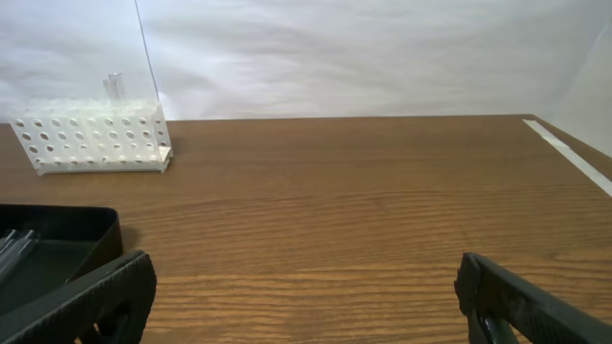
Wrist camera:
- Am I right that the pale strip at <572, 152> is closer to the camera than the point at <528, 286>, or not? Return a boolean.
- false
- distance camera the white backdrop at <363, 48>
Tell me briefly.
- The white backdrop at <363, 48> sits about 56.2 cm away.
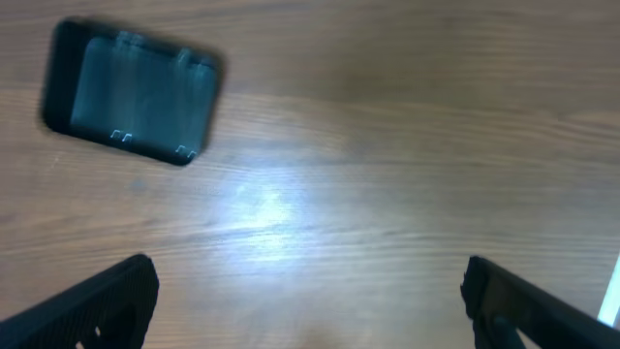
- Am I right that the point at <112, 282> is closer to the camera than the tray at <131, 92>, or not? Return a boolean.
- true
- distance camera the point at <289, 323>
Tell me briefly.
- The point at <289, 323> sits about 42.4 cm away.
